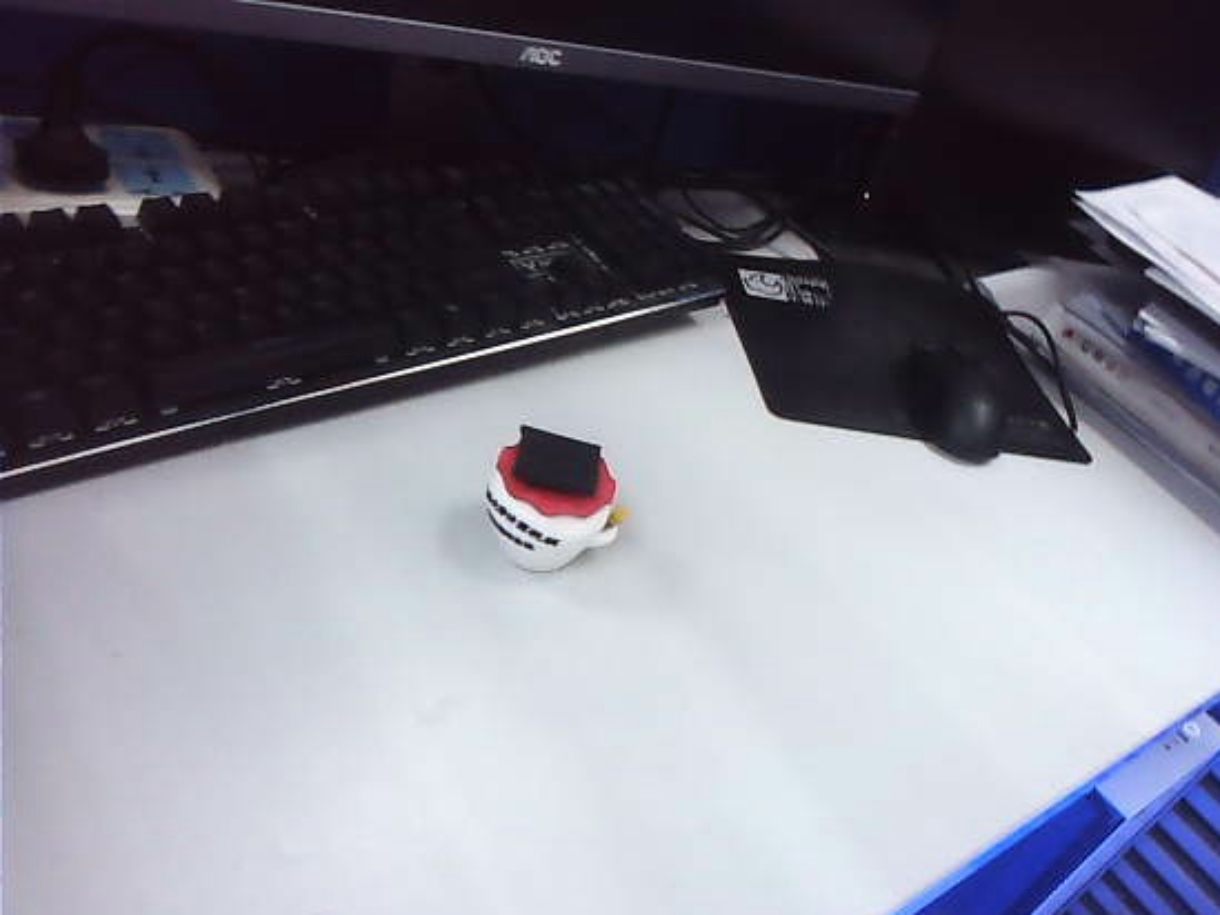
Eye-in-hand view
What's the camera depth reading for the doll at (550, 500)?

413 millimetres

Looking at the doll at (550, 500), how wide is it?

55 millimetres

